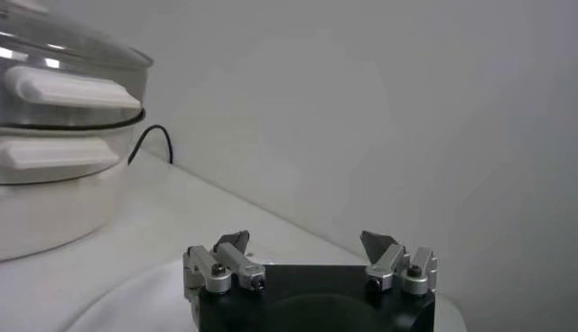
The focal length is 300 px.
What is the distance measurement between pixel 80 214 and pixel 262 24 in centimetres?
41.2

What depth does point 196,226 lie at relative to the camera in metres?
0.470

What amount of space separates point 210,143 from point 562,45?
0.577m

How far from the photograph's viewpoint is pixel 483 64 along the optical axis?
1.373 feet

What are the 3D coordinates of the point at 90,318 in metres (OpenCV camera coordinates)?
(-0.175, 0.131, 0.254)

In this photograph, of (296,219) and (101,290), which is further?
(296,219)

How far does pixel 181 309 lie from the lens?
31.0cm

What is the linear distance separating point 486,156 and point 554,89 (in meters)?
0.118

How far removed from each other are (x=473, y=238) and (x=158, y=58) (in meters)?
0.682

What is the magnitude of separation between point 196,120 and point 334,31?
12.67 inches

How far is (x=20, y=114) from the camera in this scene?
237 mm

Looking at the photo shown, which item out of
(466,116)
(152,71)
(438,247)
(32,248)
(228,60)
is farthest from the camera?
(152,71)

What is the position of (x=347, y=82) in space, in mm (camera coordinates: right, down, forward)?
(91, -141, 490)

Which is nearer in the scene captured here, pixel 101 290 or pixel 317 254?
pixel 101 290

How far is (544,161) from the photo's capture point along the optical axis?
414 mm

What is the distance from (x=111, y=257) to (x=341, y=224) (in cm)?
35.9

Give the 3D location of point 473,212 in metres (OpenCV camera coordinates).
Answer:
(0.282, 0.070, 0.457)

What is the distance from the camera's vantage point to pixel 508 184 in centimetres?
43.4

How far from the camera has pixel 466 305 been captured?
0.488 m

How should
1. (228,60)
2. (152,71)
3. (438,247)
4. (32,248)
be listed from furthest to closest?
(152,71)
(228,60)
(438,247)
(32,248)

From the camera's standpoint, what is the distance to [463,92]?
17.05 inches

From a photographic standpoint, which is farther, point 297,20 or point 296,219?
point 296,219

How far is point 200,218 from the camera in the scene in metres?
0.493
